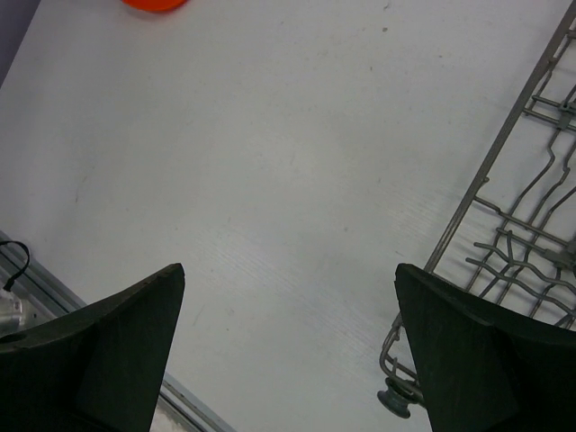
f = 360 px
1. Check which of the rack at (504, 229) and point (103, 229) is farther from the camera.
point (103, 229)
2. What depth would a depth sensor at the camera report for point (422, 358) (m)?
0.119 meters
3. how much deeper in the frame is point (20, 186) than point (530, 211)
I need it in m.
0.221 meters
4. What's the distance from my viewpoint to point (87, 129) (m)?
0.519 meters
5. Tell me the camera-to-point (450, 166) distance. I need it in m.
0.360 meters
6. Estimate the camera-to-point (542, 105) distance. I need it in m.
0.338 meters
